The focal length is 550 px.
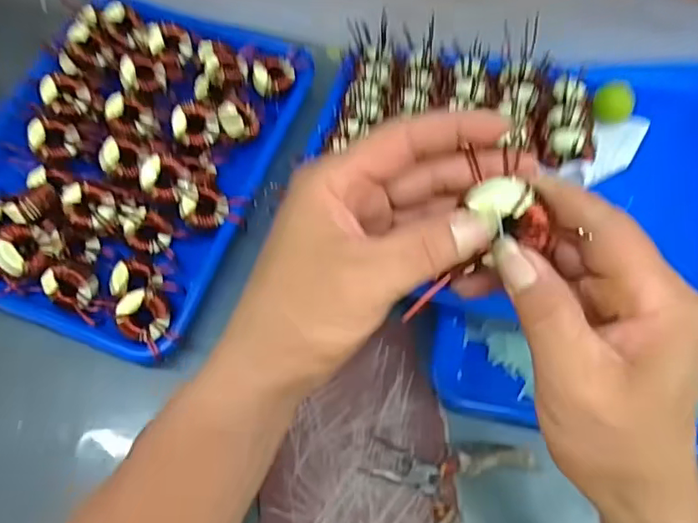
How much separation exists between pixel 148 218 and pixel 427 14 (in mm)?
304

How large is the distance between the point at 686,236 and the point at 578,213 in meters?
0.237

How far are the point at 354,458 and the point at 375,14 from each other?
38.8cm

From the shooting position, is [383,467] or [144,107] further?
[144,107]

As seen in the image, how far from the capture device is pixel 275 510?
0.390 meters

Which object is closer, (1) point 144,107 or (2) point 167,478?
(2) point 167,478

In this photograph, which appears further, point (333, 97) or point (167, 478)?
point (333, 97)

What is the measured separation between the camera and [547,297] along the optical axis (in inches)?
9.27

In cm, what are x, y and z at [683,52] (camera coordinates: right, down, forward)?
(29.0, -18.2, 48.5)

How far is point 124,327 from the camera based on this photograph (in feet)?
1.337

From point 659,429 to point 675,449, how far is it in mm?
14

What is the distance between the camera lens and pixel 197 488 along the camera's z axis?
0.861ft

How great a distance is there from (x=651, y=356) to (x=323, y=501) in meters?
0.259

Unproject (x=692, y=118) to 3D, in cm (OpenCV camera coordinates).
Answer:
(28.7, -12.0, 47.0)

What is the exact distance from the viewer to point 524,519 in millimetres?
452

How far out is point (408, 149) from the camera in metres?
0.238

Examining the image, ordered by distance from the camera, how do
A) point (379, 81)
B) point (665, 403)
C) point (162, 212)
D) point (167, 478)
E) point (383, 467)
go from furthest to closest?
point (379, 81) → point (162, 212) → point (383, 467) → point (167, 478) → point (665, 403)

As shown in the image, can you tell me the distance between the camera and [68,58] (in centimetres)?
51.0

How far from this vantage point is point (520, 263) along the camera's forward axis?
0.792 ft

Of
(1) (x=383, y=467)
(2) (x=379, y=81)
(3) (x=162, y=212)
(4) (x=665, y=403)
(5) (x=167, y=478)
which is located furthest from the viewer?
(2) (x=379, y=81)

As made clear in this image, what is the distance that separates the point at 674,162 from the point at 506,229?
29.7 centimetres

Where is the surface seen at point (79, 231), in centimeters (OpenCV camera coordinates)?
(-22.2, -2.5, 44.8)

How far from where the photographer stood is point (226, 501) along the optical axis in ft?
0.903
